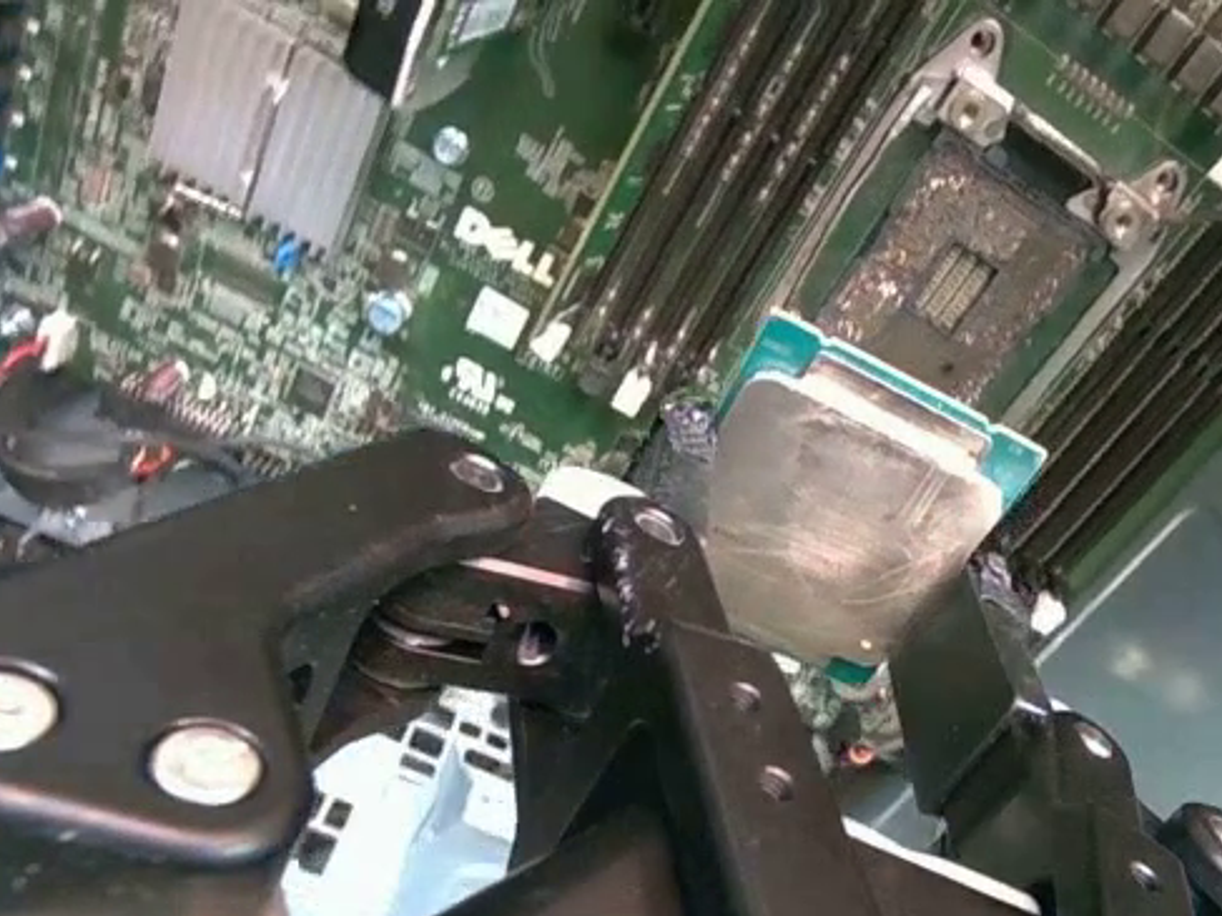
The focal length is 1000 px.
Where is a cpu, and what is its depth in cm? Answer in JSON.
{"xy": [841, 503], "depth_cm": 14.3}
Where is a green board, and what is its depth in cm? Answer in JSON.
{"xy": [538, 227], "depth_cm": 24.4}
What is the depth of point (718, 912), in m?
0.068
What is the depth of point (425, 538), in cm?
9.1
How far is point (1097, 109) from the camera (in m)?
0.227
